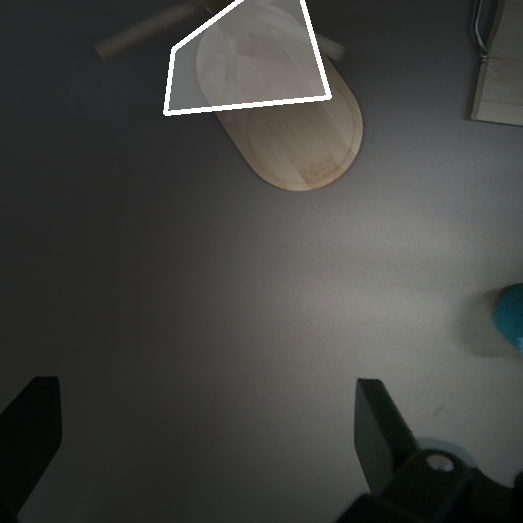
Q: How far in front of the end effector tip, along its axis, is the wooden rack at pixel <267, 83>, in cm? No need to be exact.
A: Approximately 40 centimetres.
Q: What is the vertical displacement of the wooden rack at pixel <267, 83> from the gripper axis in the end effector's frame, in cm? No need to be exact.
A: Up by 18 centimetres.
